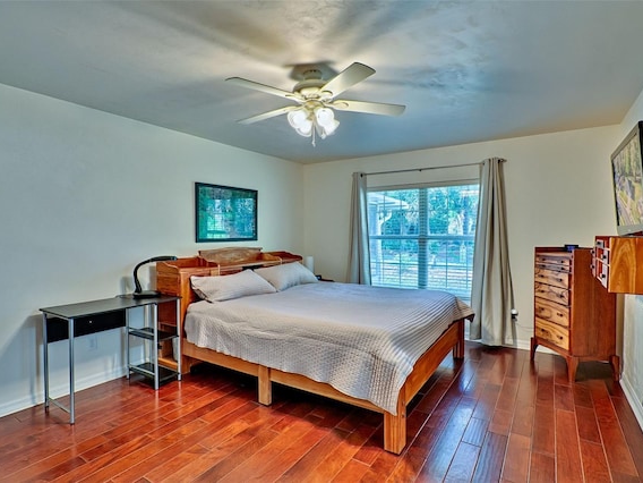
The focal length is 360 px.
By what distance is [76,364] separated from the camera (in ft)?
10.2

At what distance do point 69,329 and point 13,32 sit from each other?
1.88m

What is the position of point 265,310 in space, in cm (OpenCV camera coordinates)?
(-48, 58, 309)

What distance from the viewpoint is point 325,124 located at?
2535 mm

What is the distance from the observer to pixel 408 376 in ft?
7.73

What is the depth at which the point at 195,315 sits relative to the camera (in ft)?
10.9

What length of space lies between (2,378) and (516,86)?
4.39 metres

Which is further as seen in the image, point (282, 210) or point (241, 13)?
point (282, 210)

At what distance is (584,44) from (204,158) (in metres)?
3.57

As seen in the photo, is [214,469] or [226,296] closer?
[214,469]

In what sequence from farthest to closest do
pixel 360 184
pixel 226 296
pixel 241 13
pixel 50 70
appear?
1. pixel 360 184
2. pixel 226 296
3. pixel 50 70
4. pixel 241 13

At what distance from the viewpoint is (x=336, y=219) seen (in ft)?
18.4

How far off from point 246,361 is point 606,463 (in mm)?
2470

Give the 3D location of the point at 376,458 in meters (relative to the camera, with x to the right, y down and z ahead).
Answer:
(0.33, 1.30, 2.18)

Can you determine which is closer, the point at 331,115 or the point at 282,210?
the point at 331,115

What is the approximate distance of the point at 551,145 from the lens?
4.01 meters

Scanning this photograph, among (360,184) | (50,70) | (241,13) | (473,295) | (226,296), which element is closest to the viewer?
(241,13)

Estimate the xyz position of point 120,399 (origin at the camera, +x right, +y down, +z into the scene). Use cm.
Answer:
(-164, 129, 296)

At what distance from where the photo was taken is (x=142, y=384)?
3.26 m

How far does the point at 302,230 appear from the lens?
589 cm

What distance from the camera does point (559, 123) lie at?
3.63 meters

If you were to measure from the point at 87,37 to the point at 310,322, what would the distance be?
2227mm

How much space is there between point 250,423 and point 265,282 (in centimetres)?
162
